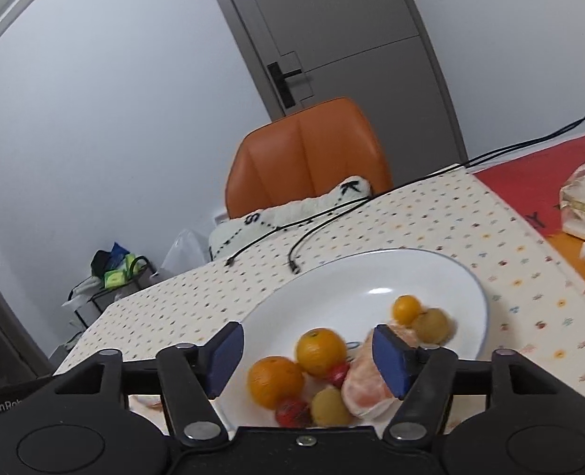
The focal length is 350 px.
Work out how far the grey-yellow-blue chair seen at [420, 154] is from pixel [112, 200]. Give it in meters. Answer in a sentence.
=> No grey-yellow-blue chair in view, so I can't say.
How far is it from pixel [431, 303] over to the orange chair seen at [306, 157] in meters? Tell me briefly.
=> Approximately 0.72 m.
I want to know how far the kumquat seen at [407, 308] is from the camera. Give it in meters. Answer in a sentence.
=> The camera is 0.24 m from the kumquat seen at [407, 308].
